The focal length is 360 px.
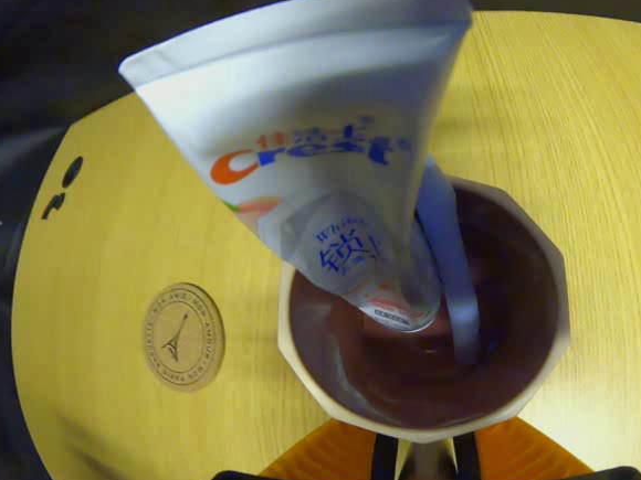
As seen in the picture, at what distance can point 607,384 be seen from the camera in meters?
0.132

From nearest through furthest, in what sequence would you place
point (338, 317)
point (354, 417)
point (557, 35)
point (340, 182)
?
point (340, 182) < point (354, 417) < point (338, 317) < point (557, 35)

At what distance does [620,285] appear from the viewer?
0.148 m

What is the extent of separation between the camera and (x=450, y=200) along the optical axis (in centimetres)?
8.8

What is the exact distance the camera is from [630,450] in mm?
108

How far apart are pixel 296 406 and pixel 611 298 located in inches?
8.10

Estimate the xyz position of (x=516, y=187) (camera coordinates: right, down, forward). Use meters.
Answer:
(0.121, -0.039, 0.195)

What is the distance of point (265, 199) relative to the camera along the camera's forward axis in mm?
62

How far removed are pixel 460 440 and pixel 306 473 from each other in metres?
0.048

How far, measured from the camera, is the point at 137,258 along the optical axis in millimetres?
298

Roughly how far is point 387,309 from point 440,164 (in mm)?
159

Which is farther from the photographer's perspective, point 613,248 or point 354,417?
point 613,248

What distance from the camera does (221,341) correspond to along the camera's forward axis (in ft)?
0.779

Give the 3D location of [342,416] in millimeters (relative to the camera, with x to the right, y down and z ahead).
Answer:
(3, 52, 82)

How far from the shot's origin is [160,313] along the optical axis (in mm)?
268

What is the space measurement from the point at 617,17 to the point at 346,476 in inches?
18.47

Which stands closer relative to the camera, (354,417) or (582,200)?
(354,417)

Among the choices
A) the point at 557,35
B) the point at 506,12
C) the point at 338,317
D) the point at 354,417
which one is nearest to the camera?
the point at 354,417

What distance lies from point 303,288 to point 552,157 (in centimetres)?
19.9

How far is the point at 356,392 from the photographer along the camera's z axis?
3.72 inches

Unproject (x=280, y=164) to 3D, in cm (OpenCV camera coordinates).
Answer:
(-0.7, -1.3, 5.6)

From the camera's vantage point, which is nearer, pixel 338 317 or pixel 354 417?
pixel 354 417

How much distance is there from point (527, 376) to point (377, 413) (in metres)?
0.042
